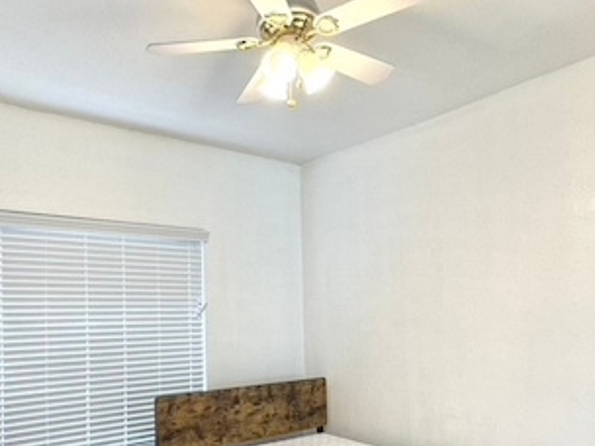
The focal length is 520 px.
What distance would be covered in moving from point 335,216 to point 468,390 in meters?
1.58

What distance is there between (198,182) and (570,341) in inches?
95.3

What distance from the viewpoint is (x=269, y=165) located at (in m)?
4.14

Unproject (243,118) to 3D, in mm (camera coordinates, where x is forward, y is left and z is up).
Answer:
(3298, 356, 611)

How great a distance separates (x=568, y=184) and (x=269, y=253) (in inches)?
78.0

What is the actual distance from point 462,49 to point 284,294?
2.09 metres

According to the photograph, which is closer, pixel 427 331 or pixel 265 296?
pixel 427 331

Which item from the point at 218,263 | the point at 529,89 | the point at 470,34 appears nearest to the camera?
the point at 470,34

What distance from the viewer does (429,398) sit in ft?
10.6

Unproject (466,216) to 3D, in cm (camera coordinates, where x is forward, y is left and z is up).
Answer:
(324, -96, 0)

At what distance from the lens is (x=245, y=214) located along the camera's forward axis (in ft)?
12.8

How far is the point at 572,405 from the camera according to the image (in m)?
2.67

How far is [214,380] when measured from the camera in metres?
3.46

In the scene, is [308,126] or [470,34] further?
[308,126]

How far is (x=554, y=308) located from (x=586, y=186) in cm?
61

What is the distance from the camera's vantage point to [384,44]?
2.56 m

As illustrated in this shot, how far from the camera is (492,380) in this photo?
2970 millimetres

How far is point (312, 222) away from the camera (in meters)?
4.20

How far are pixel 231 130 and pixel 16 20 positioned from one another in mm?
1538

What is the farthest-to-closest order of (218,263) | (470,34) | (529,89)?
1. (218,263)
2. (529,89)
3. (470,34)

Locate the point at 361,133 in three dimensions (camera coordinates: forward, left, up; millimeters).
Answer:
(3727, -393, 559)

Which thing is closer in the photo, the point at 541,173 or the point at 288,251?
the point at 541,173

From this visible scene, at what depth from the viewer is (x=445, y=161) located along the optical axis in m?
3.40
